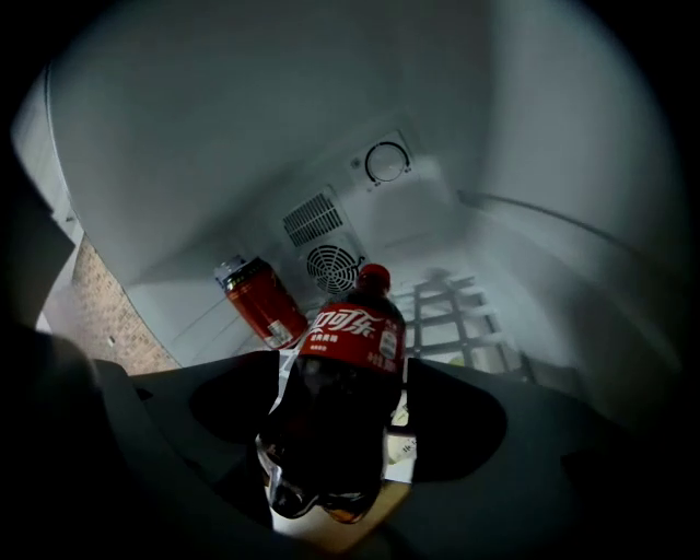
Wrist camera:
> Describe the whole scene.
A gripper with dark fingers holds a cola bottle with a red cap and red label inside a pale, dimly lit compartment that looks like a fridge. Another red-labelled drink container stands to the left, and the back wall has vents and a round dial. A wire-like rack is on the right, and a brownish tiled surface shows outside at the left.
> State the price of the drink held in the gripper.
Can't tell from the photo.
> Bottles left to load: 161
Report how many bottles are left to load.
There are 161 bottles left to load.
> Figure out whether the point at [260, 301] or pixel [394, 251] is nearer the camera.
The point at [260, 301] is closest.
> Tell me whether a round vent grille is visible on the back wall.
Yes, there is one.
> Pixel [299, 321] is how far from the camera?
That's 20 cm.
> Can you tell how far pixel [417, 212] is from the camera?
Around 18 cm.
